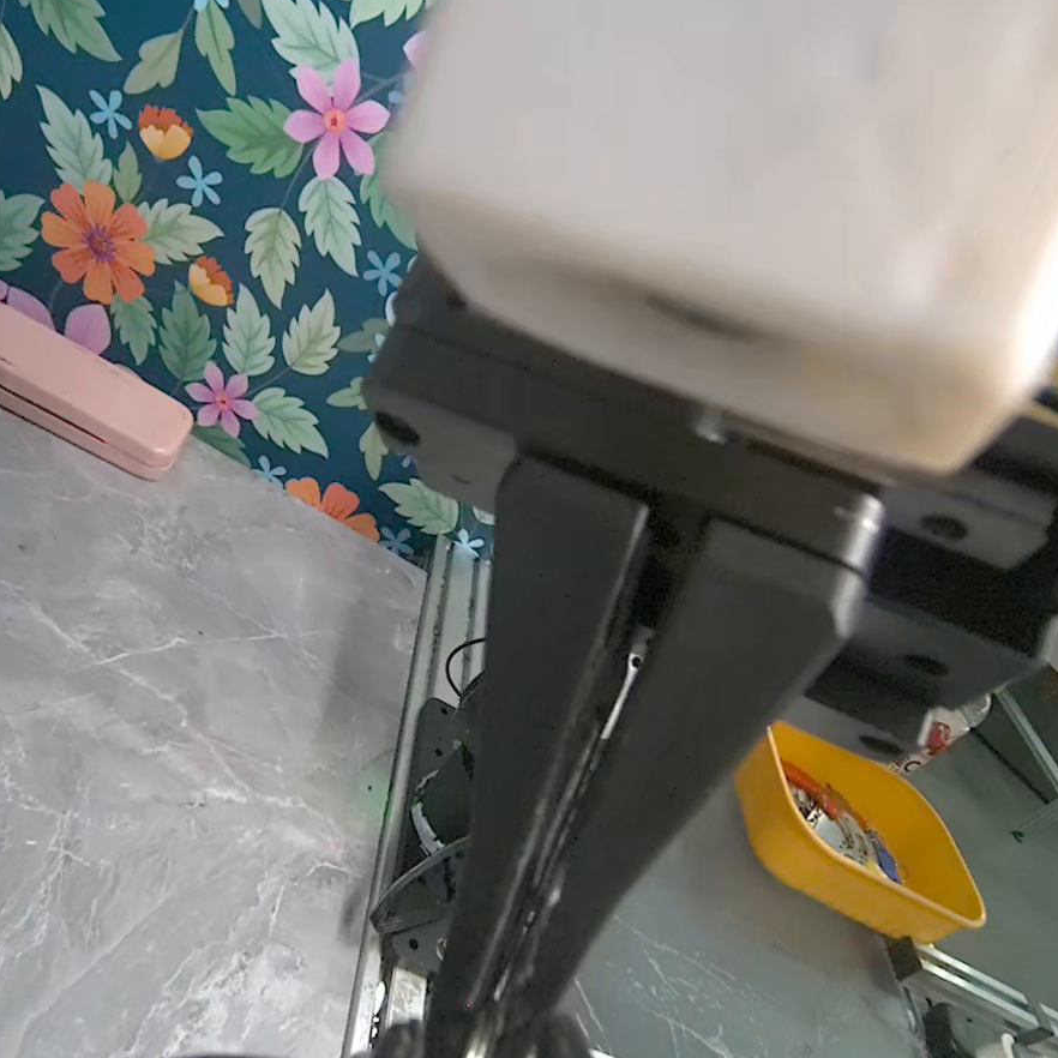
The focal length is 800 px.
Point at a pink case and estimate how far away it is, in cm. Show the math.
Location: (60, 385)
Opposite edges: (42, 428), (84, 348)
Span in pixels = sqrt((84 - 42)^2 + (428 - 348)^2) = 90 px
Real span: about 6.7 cm
Distance from the camera = focal length * real span / span in pixels = 800 * 6.7 / 90 = 59.6 cm
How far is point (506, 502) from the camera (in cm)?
10.9
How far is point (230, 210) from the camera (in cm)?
63.6
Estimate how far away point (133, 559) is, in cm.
54.4
